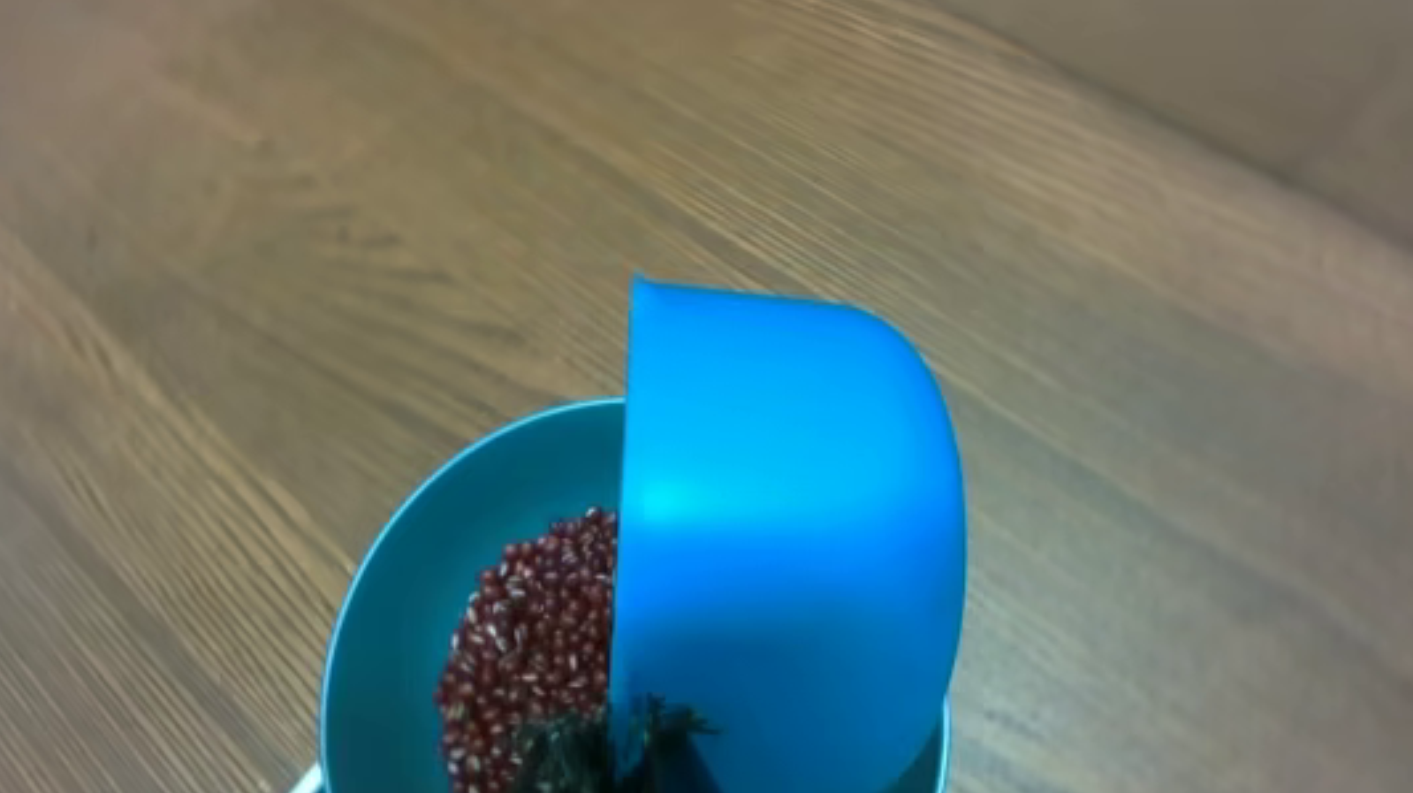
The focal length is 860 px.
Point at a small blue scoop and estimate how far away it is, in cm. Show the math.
Position in the image: (793, 531)
Edge pixels: (621, 540), (962, 557)
Span in the image = sqrt((962 - 621)^2 + (557 - 540)^2) = 341 px
Actual span ≈ 4.2 cm
Depth = focal length * actual span / span in the image = 860 * 4.2 / 341 = 10.6 cm
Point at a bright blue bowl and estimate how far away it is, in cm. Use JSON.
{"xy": [534, 473], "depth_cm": 27.6}
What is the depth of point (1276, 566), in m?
0.314
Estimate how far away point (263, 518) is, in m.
0.368
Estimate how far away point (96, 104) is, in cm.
46.1
